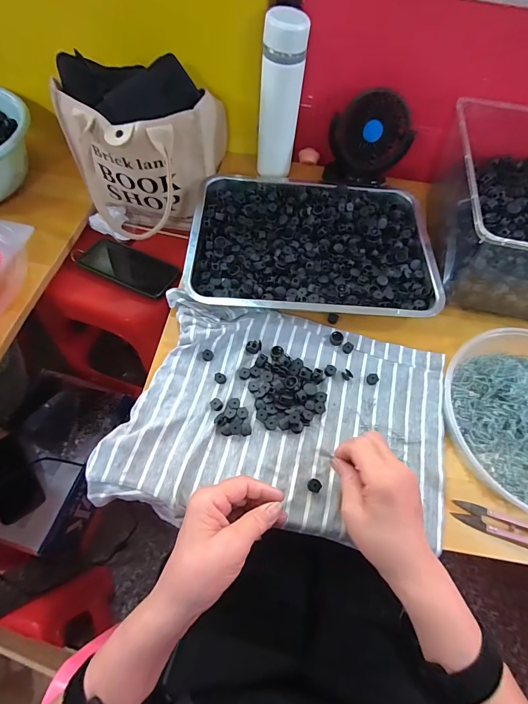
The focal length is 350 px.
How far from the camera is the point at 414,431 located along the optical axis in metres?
0.41

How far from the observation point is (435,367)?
1.468 feet

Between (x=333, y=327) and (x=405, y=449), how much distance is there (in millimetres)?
175

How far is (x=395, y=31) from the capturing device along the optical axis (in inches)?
19.81

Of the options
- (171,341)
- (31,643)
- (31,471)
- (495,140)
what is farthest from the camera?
(31,471)

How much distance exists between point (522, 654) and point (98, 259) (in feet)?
3.97

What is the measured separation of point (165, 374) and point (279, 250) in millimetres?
241

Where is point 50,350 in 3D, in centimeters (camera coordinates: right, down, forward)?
(-51.1, -0.3, 83.8)

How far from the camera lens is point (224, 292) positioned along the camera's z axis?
468 mm

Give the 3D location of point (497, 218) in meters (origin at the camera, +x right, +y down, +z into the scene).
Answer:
(0.325, -0.186, 0.488)

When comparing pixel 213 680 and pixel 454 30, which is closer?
pixel 213 680

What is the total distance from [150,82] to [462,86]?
0.46 meters

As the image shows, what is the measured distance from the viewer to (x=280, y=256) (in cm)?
50.0

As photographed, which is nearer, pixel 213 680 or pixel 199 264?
pixel 213 680

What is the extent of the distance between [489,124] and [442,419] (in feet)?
1.74

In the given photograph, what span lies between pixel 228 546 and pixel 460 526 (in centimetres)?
25.4

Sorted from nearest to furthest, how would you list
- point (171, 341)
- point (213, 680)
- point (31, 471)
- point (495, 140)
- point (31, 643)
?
point (213, 680) → point (171, 341) → point (31, 643) → point (495, 140) → point (31, 471)

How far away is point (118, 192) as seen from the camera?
0.58 metres

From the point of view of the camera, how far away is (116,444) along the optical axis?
1.239 feet

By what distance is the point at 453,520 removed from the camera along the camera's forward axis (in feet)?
1.22

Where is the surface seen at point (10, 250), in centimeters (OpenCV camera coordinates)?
(-37.5, -15.0, 51.8)

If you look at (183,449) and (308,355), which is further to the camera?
(308,355)

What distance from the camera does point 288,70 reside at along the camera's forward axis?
0.48 meters
